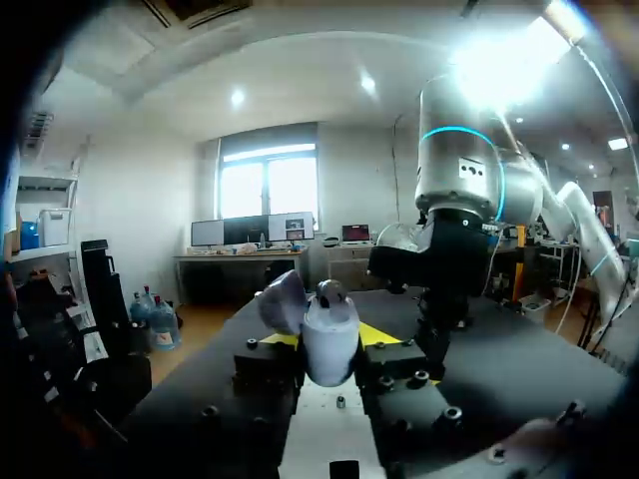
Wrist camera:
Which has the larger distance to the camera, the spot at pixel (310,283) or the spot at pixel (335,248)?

The spot at pixel (310,283).

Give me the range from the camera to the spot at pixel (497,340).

0.25 meters.

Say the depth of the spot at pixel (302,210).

2.84 meters.

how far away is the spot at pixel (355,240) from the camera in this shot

2.44 meters.

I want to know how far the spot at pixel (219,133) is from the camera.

2.50 meters.

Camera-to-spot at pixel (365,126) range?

2.68 meters.

